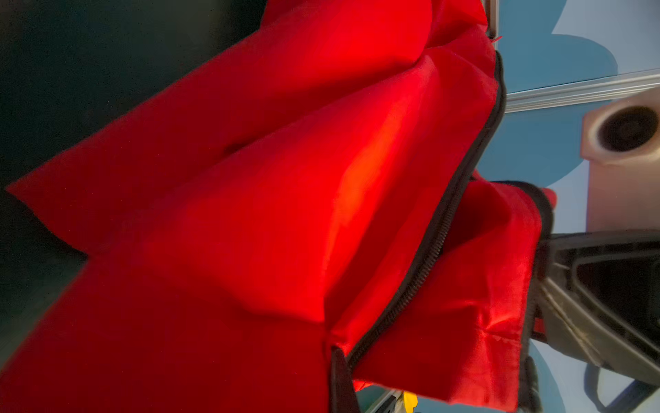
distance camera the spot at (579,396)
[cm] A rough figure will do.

48 centimetres

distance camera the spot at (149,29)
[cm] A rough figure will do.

11 centimetres

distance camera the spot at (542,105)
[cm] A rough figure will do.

58 centimetres

